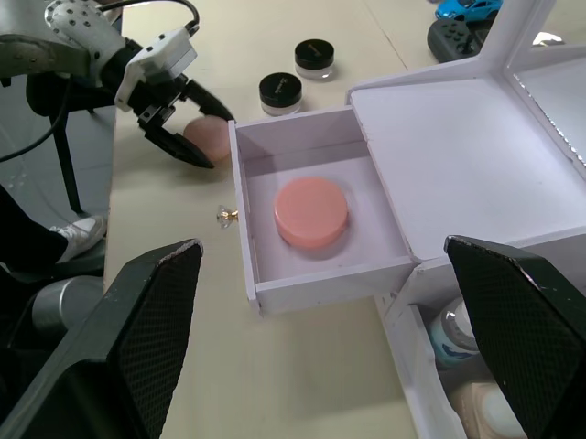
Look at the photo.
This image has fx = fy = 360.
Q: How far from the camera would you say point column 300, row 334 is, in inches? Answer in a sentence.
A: Looking through the camera, point column 300, row 334 is about 11.9 inches away.
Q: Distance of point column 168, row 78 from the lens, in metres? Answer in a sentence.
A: Looking through the camera, point column 168, row 78 is about 0.327 metres away.
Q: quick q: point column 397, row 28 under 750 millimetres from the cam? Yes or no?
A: yes
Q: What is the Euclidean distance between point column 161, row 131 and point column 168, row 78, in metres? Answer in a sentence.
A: The distance from point column 161, row 131 to point column 168, row 78 is 0.059 metres.
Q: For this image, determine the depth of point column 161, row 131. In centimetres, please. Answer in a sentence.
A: The distance between the lens and point column 161, row 131 is 36.5 centimetres.
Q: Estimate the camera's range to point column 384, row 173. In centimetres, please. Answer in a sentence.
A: Point column 384, row 173 is at a depth of 24.2 centimetres.
